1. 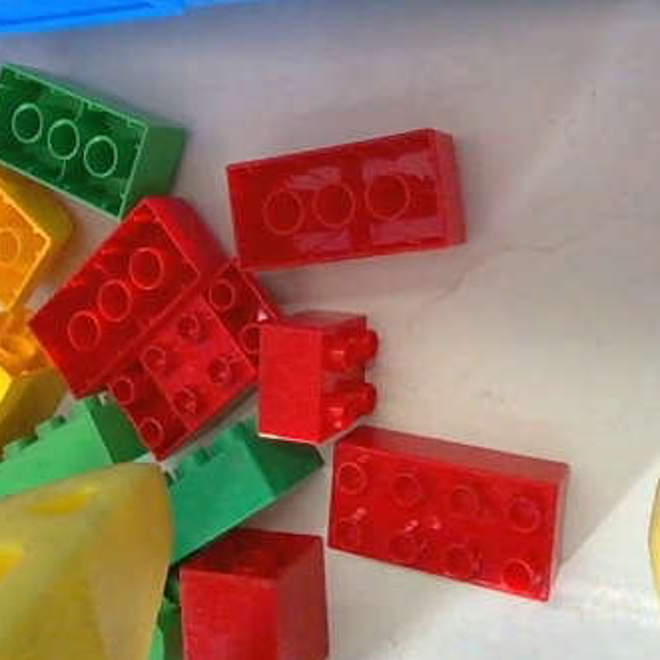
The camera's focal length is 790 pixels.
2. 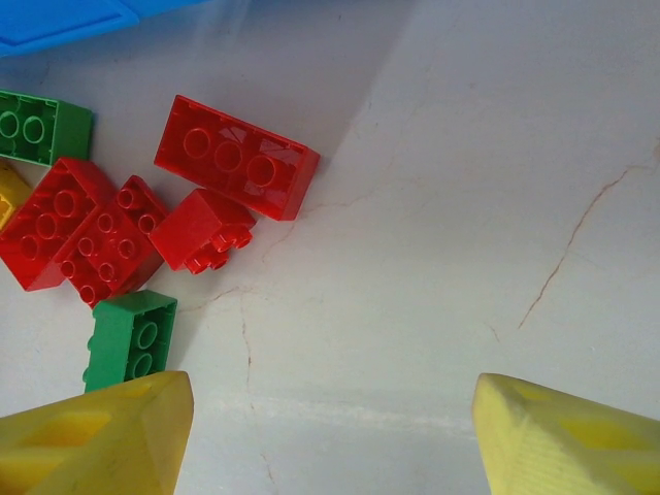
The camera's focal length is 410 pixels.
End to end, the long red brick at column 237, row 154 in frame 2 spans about 6.6 centimeters.
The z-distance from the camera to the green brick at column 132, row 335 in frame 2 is 18.3 centimeters.
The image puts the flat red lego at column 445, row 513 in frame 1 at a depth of 20.9 centimeters.
